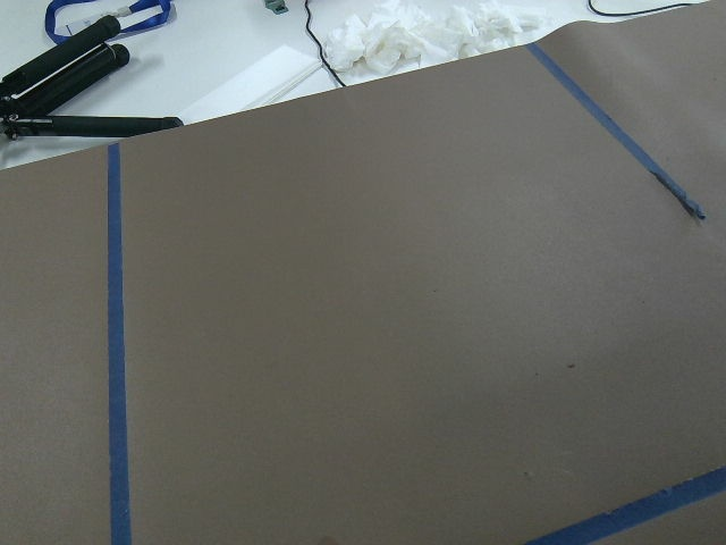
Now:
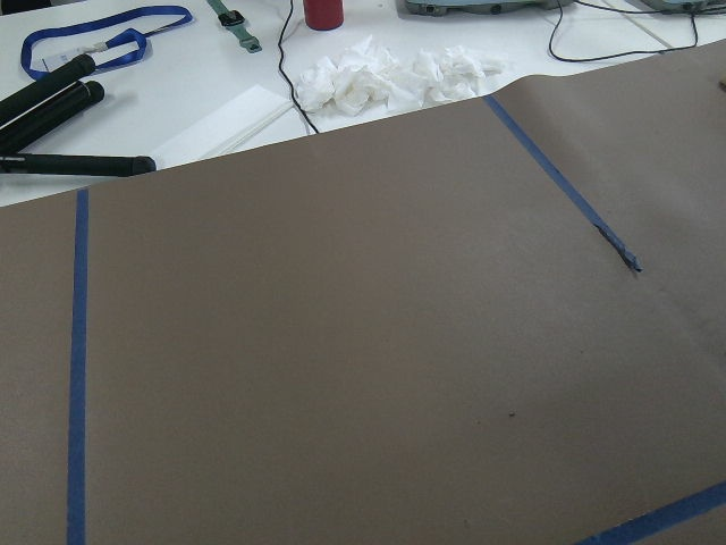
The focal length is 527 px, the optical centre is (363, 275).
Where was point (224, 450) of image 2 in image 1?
[268, 400]
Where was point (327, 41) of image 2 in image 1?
[355, 1]
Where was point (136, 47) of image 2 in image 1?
[160, 10]
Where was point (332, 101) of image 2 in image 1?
[363, 60]
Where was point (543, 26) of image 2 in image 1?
out of view
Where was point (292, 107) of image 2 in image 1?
[320, 67]
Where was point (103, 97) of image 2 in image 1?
[129, 60]
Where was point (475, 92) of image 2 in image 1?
[512, 45]
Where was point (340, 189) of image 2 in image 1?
[379, 139]
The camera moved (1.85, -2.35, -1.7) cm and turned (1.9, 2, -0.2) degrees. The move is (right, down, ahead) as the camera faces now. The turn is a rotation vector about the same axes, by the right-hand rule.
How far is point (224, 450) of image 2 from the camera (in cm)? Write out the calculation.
Same point in image 1: (268, 400)
Lens distortion: small
With the camera's turn undone = (268, 400) rotated by (-1.9, -2, 0.2) degrees = (248, 419)
Disparity in y = 419 − 450 = -31 px
Pixels from centre = 419 − 275 = 144 px
Depth = (focal length × move down − pixels from centre × move ahead) / disparity = (527 × (-2.35) − 144 × (-1.7)) / (-31) = (-1238.45 − (-244.8)) / (-31) = -993.65 / (-31) = 32.1 cm
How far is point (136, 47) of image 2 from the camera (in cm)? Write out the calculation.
Same point in image 1: (160, 10)
Lens distortion: small
With the camera's turn undone = (160, 10) rotated by (-1.9, -2, 0.2) degrees = (143, 27)
Disparity in y = 27 − 47 = -20 px
Pixels from centre = 27 − 275 = -248 px
Depth = (focal length × move down − pixels from centre × move ahead) / disparity = (527 × (-2.35) − (-248) × (-1.7)) / (-20) = (-1238.45 − 421.6) / (-20) = -1660.05 / (-20) = 83.0 cm
